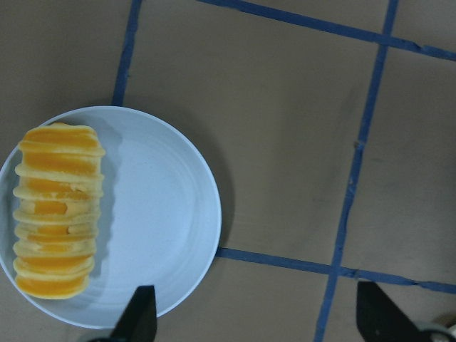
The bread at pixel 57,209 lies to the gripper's left.
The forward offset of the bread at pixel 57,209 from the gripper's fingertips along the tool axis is 10.9cm.
